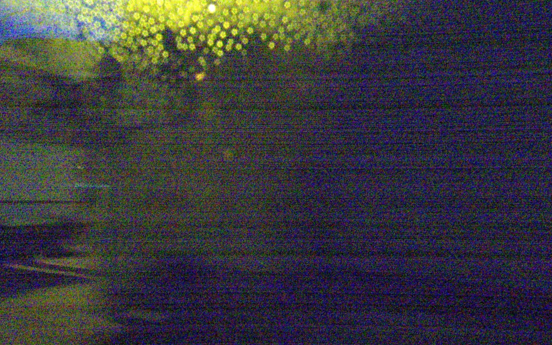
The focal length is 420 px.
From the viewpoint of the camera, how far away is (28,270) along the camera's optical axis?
8.44 metres

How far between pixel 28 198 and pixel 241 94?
17.3 ft

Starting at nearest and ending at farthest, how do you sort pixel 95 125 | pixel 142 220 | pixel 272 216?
1. pixel 272 216
2. pixel 142 220
3. pixel 95 125

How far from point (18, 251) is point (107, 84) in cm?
478

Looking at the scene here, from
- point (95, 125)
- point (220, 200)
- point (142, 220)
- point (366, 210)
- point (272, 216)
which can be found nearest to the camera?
point (366, 210)

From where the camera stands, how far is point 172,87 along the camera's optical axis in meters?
3.97

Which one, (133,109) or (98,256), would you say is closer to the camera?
(133,109)

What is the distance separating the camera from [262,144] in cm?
343

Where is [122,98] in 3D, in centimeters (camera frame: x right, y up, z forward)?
(-158, 73, 424)

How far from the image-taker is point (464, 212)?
259cm

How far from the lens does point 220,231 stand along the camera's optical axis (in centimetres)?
365

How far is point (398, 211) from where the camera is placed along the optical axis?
281 centimetres

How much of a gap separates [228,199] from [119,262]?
1504mm

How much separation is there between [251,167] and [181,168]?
79 cm

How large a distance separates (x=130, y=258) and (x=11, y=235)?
4.35 metres

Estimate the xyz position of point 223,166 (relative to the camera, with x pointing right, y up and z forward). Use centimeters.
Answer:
(-46, 5, 363)

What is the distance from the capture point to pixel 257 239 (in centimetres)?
341

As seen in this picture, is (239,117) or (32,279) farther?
(32,279)

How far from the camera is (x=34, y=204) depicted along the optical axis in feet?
22.9

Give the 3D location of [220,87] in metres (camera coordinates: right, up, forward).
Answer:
(-0.49, 0.71, 3.68)

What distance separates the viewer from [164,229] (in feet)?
13.1

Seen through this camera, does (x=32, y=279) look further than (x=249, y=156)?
Yes

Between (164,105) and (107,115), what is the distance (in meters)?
0.95
